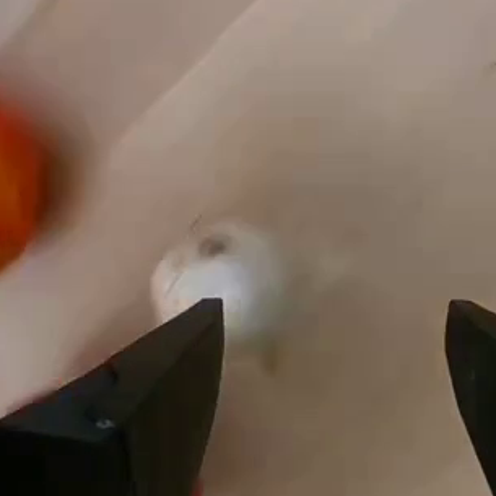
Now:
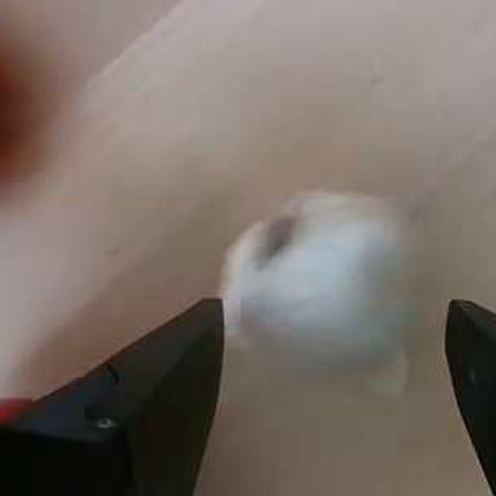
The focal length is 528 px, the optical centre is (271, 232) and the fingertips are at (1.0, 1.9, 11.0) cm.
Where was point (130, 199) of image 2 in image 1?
[151, 231]
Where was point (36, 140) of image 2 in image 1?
[77, 195]
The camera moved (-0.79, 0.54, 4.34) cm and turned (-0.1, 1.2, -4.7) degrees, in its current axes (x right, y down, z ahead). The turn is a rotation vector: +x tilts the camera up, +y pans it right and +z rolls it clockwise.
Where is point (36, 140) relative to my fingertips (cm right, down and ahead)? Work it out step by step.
Same point in image 1: (77, 195)
Lens distortion: small
With the camera's turn undone = (77, 195) rotated by (0.1, -1.2, 4.7) degrees = (68, 177)
Disparity in y = 177 - 140 = 37 px
Pixels from centre = 177 - 232 = -55 px
Depth = (focal length × move down - pixels from centre × move ahead) / disparity = (528 × 0.54 - (-55) × 4.34) / 37 = (285.12 - (-238.7)) / 37 = 523.82 / 37 = 14.2 cm
Right of the camera = (x - centre x) × depth / focal length = (36 - 271) × 14.2 / 528 = -6.3 cm
Down from the camera = (y - centre y) × depth / focal length = (140 - 232) × 14.2 / 528 = -2.5 cm
From the fingertips = (right, down, depth) - fingertips = (-6.3, -2.5, 14.2) - (1.0, 1.9, 11.0) = (-7.3, -4.4, 3.2) cm
Between the fingers? no
